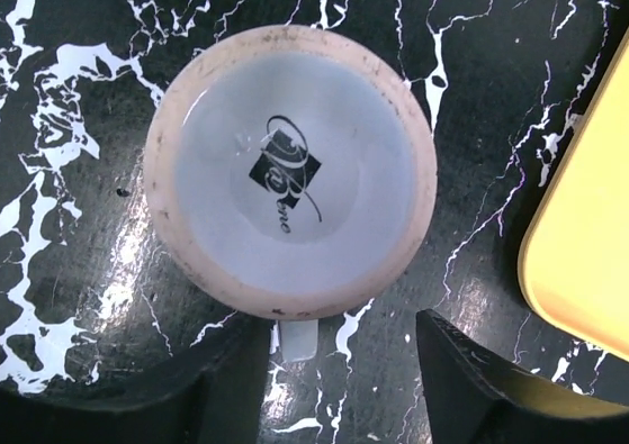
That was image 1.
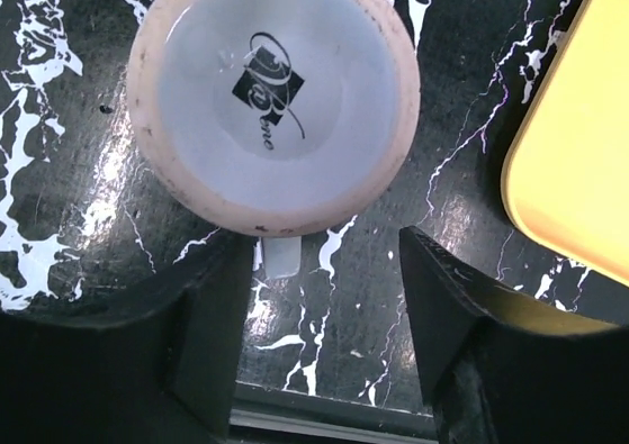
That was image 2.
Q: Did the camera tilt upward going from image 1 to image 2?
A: no
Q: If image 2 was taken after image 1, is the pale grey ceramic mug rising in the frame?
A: yes
